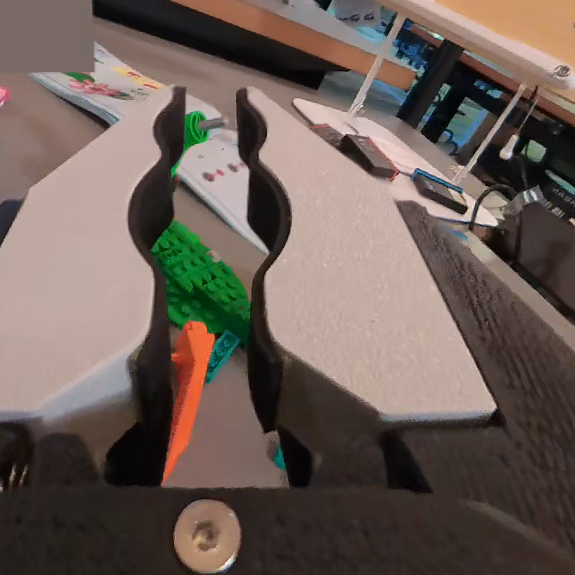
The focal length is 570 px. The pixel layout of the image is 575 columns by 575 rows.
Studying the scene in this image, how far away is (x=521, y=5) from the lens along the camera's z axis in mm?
535

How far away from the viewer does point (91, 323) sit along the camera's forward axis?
0.075 metres

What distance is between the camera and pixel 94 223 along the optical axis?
8.8 centimetres

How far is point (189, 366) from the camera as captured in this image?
22.9 cm

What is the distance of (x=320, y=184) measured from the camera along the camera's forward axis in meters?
0.100

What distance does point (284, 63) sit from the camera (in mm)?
758

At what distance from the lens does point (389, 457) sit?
0.234 feet

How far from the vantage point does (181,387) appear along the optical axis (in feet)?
0.741
